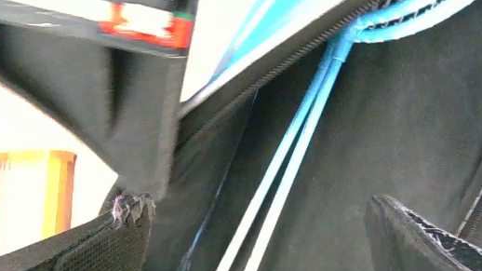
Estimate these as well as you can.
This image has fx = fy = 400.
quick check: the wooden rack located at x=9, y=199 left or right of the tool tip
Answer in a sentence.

Relative to my fingers, the wooden rack located at x=9, y=199 is on my left.

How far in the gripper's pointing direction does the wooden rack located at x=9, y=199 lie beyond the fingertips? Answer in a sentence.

The wooden rack located at x=9, y=199 lies ahead of the gripper tips, along the gripper axis, by 0.170 m.

